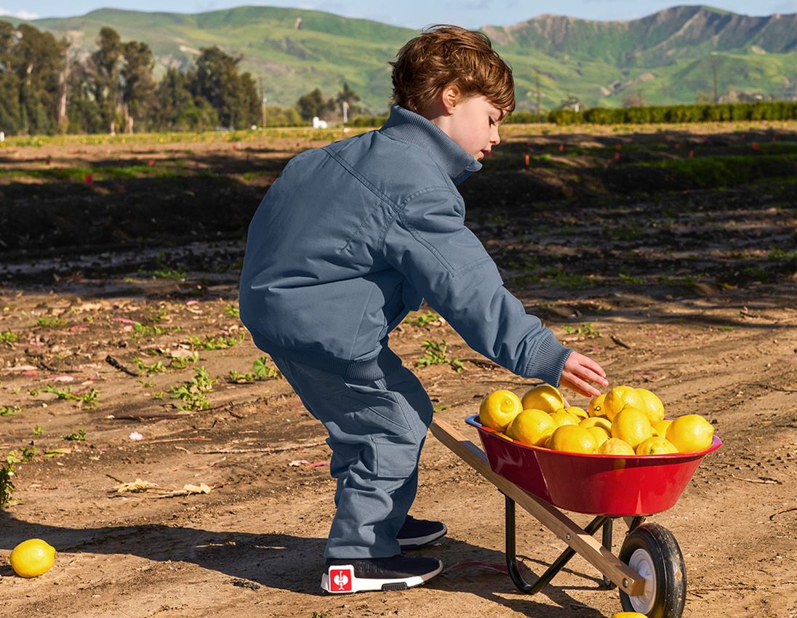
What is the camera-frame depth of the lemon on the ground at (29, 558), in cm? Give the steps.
Edge pixels: (9, 558), (55, 558)
Actual size across the view ≈ 18.9 cm
Size in the image = 55 - 9 = 46 px
Focal length ≈ 990 px
Depth = focal length × actual size / size in the image = 990 × 18.9 / 46 = 406.8 cm
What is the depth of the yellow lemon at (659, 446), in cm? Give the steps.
Edge pixels: (634, 450), (677, 450)
Actual size across the view ≈ 13.9 cm
Size in the image = 677 - 634 = 43 px
Depth = focal length × actual size / size in the image = 990 × 13.9 / 43 = 320.0 cm
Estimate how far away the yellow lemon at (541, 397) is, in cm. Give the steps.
Edge pixels: (521, 399), (566, 406)
Actual size across the view ≈ 16.8 cm
Size in the image = √((566 - 521)² + (406 - 399)²) = 46 px
Depth = focal length × actual size / size in the image = 990 × 16.8 / 46 = 361.6 cm
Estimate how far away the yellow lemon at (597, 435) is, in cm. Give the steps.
Edge pixels: (587, 427), (600, 446)
Actual size across the view ≈ 7.7 cm
Size in the image = √((600 - 587)² + (446 - 427)²) = 23 px
Depth = focal length × actual size / size in the image = 990 × 7.7 / 23 = 331.4 cm
